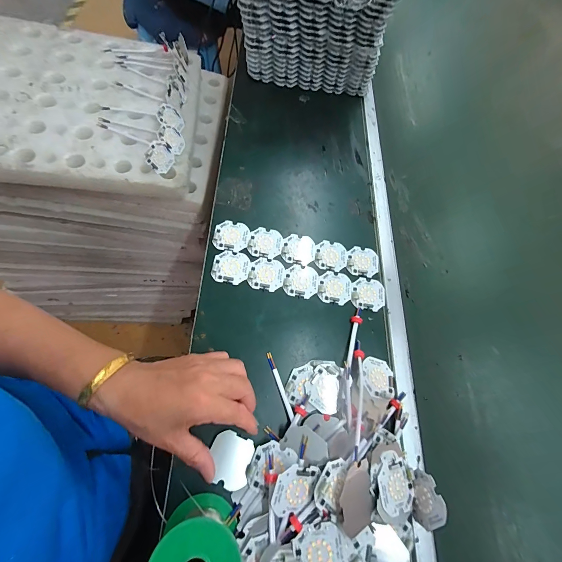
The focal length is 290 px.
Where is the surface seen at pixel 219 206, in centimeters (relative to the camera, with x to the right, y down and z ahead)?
(-8.9, -10.7, 41.8)

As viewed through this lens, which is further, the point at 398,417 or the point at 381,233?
the point at 381,233

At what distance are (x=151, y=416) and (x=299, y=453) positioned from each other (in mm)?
148

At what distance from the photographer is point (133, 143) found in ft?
1.602

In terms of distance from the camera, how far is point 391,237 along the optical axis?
1.469 ft

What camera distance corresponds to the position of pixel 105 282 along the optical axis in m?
0.827

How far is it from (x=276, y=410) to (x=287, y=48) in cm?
56.7

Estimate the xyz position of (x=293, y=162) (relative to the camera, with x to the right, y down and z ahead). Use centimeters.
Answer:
(2.0, -19.6, 47.6)

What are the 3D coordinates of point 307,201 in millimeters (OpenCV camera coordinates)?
(41, -125, 449)

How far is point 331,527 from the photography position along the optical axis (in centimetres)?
26.6

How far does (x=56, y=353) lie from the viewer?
0.253m

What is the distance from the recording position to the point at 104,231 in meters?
0.610

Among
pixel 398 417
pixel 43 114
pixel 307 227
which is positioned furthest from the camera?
pixel 43 114

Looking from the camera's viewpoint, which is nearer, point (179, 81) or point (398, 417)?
point (398, 417)

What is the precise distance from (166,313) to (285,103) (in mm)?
766

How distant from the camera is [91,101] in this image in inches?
20.03

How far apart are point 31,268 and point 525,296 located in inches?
115.78

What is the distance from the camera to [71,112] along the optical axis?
49.3 centimetres

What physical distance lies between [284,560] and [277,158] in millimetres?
499

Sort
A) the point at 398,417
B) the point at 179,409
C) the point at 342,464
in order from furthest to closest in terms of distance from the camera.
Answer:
1. the point at 398,417
2. the point at 342,464
3. the point at 179,409

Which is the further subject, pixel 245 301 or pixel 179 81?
pixel 179 81

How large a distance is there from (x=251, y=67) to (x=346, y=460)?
2.035ft

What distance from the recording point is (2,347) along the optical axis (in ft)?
0.806
